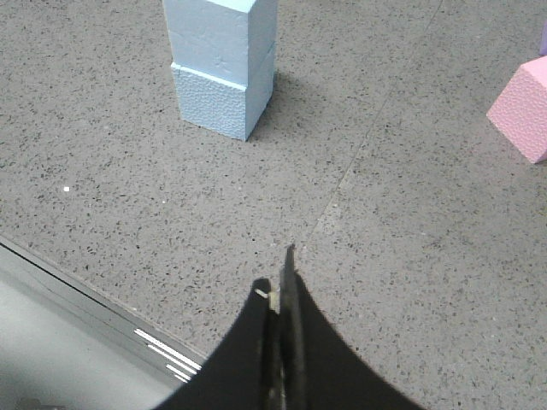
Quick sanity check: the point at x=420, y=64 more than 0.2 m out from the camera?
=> yes
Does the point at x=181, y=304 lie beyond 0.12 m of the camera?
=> yes
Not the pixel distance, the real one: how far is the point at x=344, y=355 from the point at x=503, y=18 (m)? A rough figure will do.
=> 0.50 m
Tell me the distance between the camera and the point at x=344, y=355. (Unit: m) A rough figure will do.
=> 0.08 m
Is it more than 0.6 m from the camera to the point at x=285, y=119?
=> no
